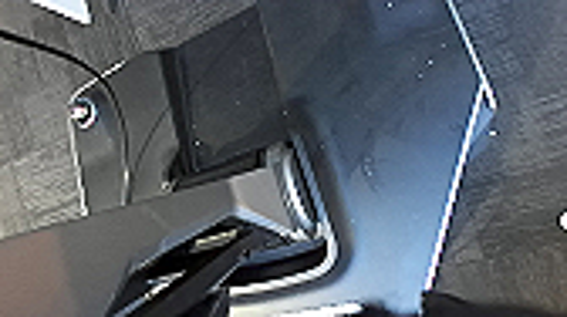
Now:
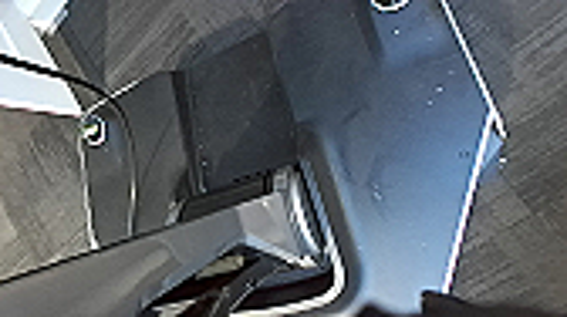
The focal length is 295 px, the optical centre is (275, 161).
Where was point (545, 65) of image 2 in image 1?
[555, 129]
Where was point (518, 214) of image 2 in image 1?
[472, 254]
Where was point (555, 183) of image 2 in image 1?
[515, 239]
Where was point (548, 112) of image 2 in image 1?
[538, 174]
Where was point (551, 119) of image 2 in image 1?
[538, 181]
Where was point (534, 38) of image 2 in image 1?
[558, 100]
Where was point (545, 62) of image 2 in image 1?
[556, 126]
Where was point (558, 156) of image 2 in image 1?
[528, 216]
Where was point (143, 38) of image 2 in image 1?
out of view
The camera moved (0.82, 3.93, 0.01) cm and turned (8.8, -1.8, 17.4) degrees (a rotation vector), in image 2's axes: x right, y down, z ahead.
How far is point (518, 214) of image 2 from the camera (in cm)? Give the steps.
Match in image 1: (472, 254)
Lens distortion: small
Without the rotation = (472, 254) rotated by (-8.8, 1.8, -17.4) degrees = (523, 238)
Disparity in y = 238 - 214 = 24 px
Pixels from centre = 238 - 161 = 77 px
Depth = (focal length · move down - pixels from centre · move ahead) / disparity = (295 · 3.93 - 77 · 0.01) / 24 = (1159.35 - 0.77) / 24 = 1158.58 / 24 = 48.3 cm
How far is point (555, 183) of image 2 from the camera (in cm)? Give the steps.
Match in image 1: (515, 239)
Lens distortion: small
Without the rotation = (515, 239) rotated by (-8.8, 1.8, -17.4) degrees = (560, 208)
Disparity in y = 208 - 183 = 25 px
Pixels from centre = 208 - 161 = 47 px
Depth = (focal length · move down - pixels from centre · move ahead) / disparity = (295 · 3.93 - 47 · 0.01) / 25 = (1159.35 - 0.47) / 25 = 1158.88 / 25 = 46.4 cm
